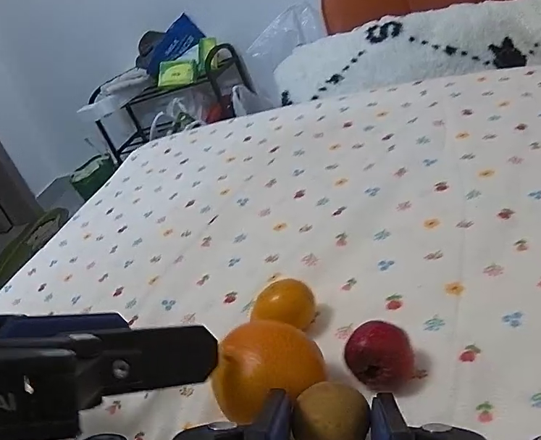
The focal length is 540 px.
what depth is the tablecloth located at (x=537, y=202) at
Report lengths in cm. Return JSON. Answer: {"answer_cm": 23.6}
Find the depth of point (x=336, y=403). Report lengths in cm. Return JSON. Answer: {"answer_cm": 12.6}
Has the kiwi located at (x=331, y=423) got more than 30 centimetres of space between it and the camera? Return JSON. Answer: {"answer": false}
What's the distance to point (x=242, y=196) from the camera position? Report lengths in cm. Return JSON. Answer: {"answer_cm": 34.5}
